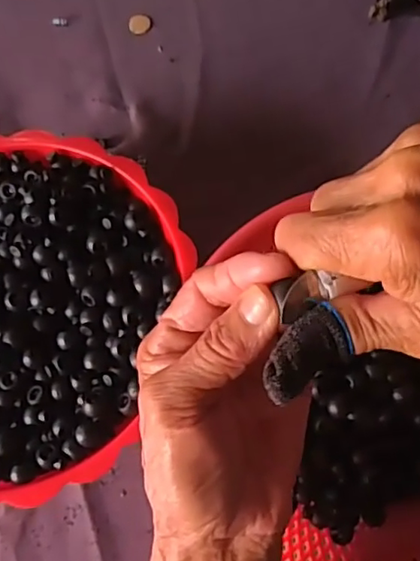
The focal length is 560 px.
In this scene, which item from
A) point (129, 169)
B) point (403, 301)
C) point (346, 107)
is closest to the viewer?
point (403, 301)

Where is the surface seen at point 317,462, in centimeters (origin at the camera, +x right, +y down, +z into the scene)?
(6.9, 11.6, 35.6)

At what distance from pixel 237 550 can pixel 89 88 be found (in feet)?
1.375

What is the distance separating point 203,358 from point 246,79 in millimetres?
369

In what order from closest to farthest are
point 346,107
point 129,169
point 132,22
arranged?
1. point 129,169
2. point 346,107
3. point 132,22

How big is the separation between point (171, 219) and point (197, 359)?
0.672 ft

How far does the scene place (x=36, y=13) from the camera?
0.536 metres

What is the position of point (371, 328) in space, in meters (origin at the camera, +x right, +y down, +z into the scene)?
(0.053, 0.016, 0.180)

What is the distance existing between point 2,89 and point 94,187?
7.39 inches

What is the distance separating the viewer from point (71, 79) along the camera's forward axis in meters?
0.512

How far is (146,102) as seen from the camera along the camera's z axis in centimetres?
49.9

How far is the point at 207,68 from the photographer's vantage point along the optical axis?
1.653ft

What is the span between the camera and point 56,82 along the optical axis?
0.511 metres

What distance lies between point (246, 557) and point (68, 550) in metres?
0.231

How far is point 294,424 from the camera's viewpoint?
0.228 meters

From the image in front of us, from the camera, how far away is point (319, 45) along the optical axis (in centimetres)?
50.1

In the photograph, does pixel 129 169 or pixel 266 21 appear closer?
pixel 129 169

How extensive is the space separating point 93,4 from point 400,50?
0.285m

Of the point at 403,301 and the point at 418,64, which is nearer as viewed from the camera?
the point at 403,301

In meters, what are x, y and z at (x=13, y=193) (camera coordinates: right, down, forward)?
(-0.133, -0.059, 0.392)

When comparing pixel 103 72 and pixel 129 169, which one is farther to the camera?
pixel 103 72

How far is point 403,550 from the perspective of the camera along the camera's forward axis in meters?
0.352

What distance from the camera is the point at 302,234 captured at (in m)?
0.183
